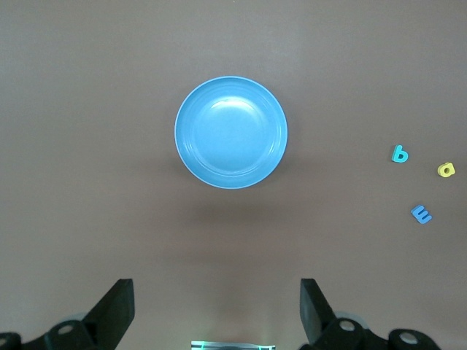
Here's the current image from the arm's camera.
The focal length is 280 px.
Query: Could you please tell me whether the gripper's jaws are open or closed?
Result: Open
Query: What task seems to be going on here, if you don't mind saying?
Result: Possibly sorting or tidying tabletop items
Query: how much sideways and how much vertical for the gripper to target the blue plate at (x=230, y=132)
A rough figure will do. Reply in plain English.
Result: Before approaching the blue plate at (x=230, y=132), the arm must first move 0 inches to the right and 4 inches up.
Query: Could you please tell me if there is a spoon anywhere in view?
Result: No, there isn't
